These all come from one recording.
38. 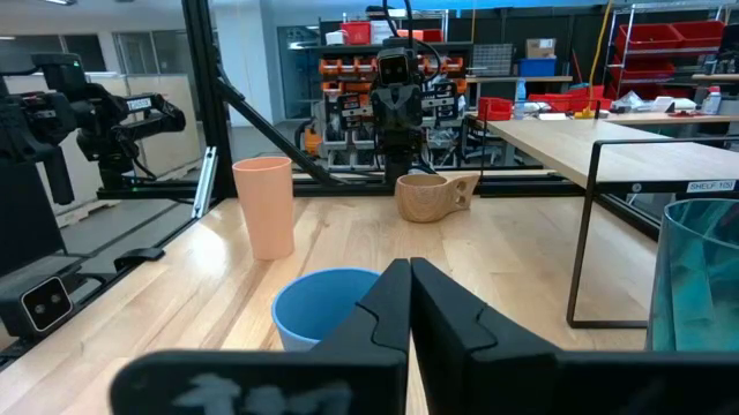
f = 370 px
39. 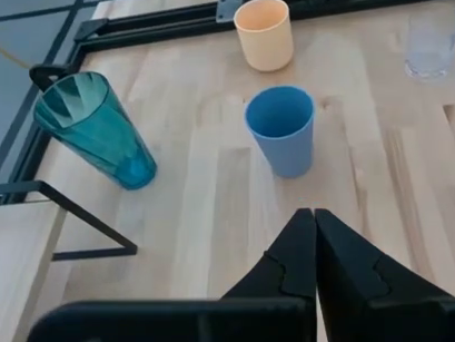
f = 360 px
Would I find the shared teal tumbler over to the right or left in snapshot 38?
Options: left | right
right
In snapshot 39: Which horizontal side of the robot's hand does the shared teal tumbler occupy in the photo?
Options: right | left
left
